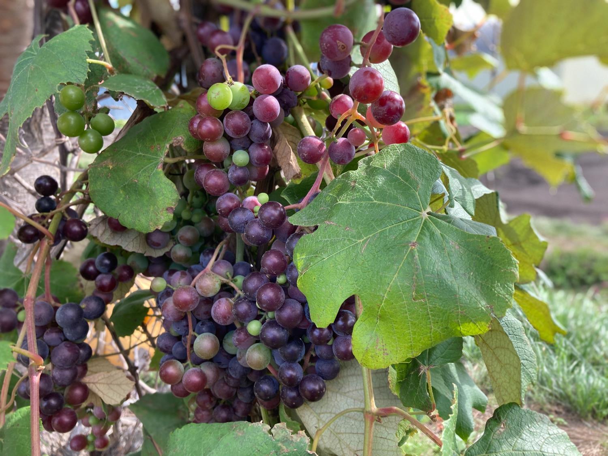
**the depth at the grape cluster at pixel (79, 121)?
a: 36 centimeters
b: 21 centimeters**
a: 36 centimeters

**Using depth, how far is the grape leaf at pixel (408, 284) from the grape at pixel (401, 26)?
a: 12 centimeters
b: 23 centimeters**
a: 12 centimeters

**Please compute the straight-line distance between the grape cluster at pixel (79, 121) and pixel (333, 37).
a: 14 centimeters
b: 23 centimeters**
a: 14 centimeters

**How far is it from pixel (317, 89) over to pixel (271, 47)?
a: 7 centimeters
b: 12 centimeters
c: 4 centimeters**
b: 12 centimeters

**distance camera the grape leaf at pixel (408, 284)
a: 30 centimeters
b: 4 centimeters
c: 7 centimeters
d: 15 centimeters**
a: 30 centimeters

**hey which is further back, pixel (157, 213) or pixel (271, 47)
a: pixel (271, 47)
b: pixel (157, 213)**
a: pixel (271, 47)

